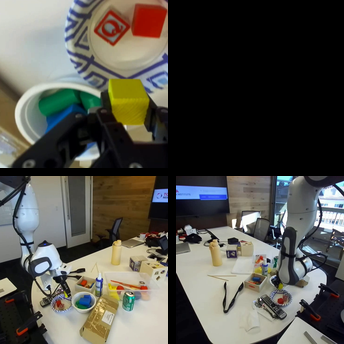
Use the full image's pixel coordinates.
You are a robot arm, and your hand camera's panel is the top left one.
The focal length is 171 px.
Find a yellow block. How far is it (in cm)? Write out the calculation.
Position in the image: (129, 110)
Edges: (129, 79), (129, 125)
Apparent size = 125 - 79 = 46 px
Actual size: about 4.3 cm
Distance = focal length * actual size / apparent size = 171 * 4.3 / 46 = 16.0 cm
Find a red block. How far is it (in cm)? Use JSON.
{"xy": [149, 21], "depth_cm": 18.7}
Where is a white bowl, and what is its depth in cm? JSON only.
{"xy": [31, 118], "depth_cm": 23.9}
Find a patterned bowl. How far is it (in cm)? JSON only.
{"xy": [130, 55], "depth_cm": 23.1}
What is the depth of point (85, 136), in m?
0.119
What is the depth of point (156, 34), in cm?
19.5
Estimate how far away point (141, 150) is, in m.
0.088
